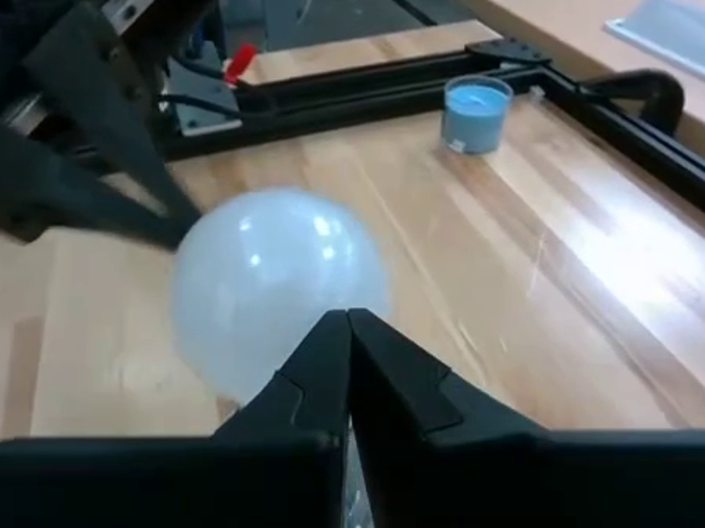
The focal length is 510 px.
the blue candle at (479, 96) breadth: 4.5 cm
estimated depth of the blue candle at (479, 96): 39.6 cm
